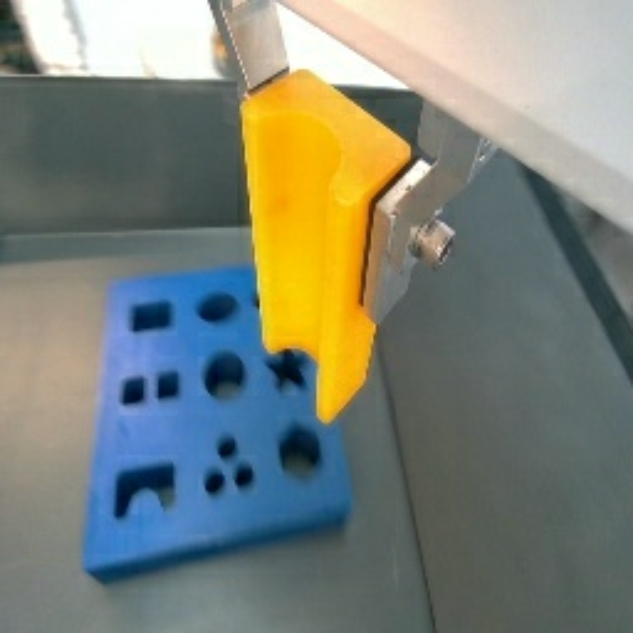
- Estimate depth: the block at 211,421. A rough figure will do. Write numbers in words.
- Three hundred seventy-two millimetres
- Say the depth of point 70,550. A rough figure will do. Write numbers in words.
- Three hundred fifty-five millimetres
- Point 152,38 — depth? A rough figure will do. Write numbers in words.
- Five hundred twenty-two millimetres
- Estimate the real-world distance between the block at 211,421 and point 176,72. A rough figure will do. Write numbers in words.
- Three hundred fifty-five millimetres
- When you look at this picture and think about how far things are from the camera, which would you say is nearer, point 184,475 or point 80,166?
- Point 184,475
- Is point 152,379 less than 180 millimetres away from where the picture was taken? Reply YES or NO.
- NO
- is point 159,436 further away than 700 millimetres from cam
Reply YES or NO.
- NO
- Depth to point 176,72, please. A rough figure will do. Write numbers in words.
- Five hundred seven millimetres
